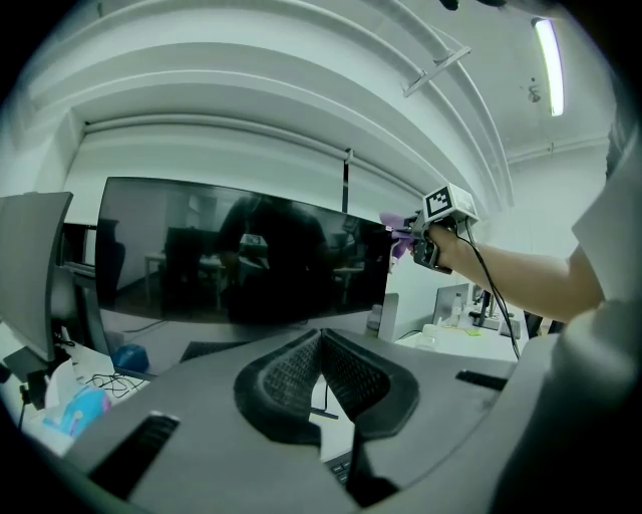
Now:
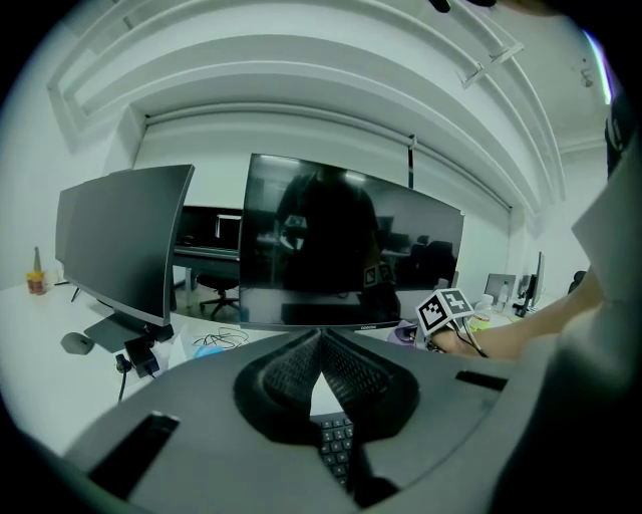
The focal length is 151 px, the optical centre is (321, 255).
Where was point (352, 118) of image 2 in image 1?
[279, 130]
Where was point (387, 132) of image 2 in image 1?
[319, 144]
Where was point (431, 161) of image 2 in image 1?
[367, 174]
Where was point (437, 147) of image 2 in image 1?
[376, 160]
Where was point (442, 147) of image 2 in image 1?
[381, 159]
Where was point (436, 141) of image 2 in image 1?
[374, 153]
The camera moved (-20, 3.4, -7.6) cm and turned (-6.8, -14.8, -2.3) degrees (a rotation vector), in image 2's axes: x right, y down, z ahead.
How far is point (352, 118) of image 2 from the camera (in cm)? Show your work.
In image 1: (279, 130)
Lens distortion: too large to triangulate
Depth ≈ 66.9 cm
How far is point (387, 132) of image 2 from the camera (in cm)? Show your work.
In image 1: (319, 144)
Lens distortion: too large to triangulate
Depth ≈ 71.5 cm
